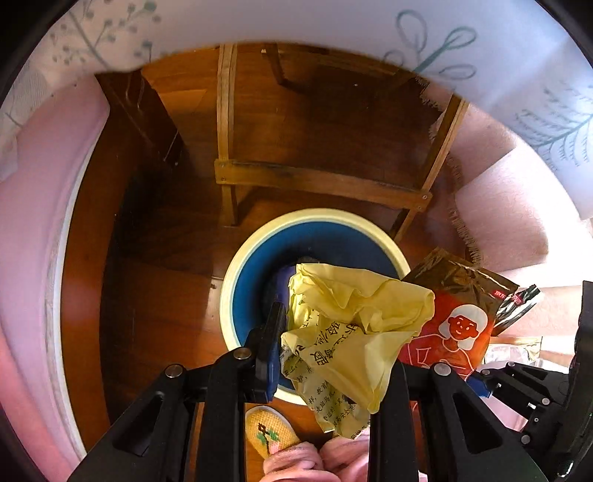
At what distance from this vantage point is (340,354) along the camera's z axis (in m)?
0.070

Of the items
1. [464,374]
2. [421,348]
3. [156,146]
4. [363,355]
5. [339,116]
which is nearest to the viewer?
[363,355]

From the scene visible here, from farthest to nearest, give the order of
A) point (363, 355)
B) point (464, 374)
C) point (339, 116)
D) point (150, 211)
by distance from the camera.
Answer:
point (339, 116) → point (150, 211) → point (464, 374) → point (363, 355)

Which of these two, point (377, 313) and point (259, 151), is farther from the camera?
point (259, 151)

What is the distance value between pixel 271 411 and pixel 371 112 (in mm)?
970

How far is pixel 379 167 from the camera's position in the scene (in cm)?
63.4

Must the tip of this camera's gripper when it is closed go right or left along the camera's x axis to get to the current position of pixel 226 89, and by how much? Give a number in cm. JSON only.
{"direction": "left", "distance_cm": 13.2}

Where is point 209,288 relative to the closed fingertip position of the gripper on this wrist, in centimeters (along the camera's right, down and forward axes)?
(-23.2, 4.7, 38.3)

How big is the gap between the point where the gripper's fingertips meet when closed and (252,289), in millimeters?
218

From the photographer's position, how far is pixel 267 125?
61.3 cm

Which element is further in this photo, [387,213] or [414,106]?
[414,106]

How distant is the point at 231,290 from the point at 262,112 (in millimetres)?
612

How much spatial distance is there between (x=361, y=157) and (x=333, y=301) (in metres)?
0.648

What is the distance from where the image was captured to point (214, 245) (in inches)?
21.10

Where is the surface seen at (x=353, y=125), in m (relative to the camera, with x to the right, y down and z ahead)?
(0.160, -0.428, 0.655)

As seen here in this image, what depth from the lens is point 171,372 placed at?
63 mm

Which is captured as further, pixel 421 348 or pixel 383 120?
pixel 383 120

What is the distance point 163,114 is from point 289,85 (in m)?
0.480

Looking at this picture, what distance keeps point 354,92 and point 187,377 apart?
941mm

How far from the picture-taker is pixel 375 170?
62.9 centimetres

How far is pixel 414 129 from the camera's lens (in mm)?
695

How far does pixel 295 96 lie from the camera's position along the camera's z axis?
0.651m

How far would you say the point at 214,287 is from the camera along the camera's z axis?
51.5 cm

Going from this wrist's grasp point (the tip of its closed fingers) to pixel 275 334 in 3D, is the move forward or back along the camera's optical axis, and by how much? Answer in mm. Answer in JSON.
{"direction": "back", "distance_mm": 43}

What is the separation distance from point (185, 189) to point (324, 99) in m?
0.552

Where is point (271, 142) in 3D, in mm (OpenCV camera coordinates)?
(-99, -327, 604)

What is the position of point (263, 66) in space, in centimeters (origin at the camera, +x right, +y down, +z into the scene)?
(-16.5, -75.2, 67.0)
